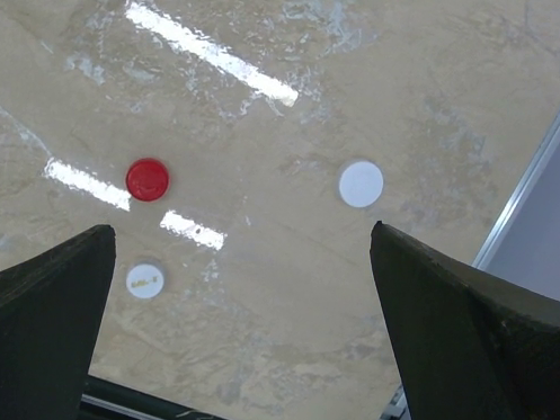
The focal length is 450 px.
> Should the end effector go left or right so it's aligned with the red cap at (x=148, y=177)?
Left.
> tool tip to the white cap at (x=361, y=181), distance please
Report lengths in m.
0.230 meters.
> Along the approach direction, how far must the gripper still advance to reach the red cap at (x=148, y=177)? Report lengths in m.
0.130 meters.
